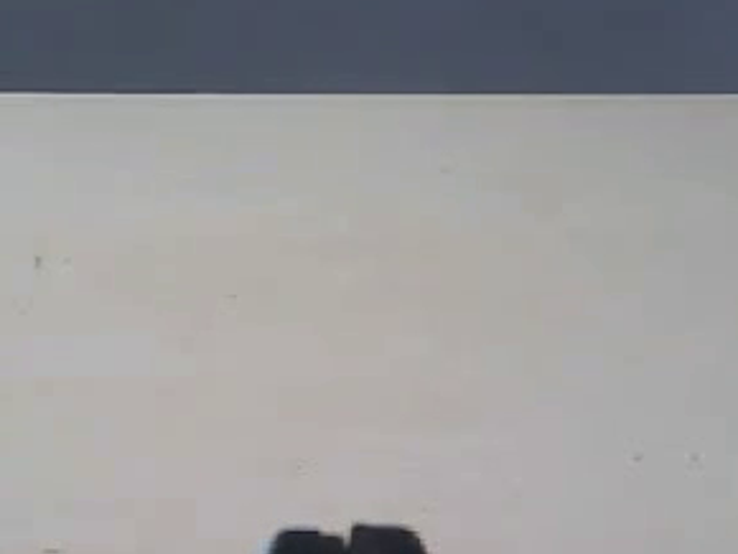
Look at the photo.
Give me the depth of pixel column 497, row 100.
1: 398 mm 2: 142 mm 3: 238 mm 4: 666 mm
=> 4
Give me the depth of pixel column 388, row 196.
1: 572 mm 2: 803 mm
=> 1
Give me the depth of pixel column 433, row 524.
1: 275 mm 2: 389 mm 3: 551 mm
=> 2
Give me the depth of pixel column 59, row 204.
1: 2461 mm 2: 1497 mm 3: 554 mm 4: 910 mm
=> 3
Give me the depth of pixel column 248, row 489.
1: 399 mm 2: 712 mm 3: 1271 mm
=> 1
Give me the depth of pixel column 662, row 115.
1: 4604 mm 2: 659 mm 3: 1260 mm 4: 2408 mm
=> 2
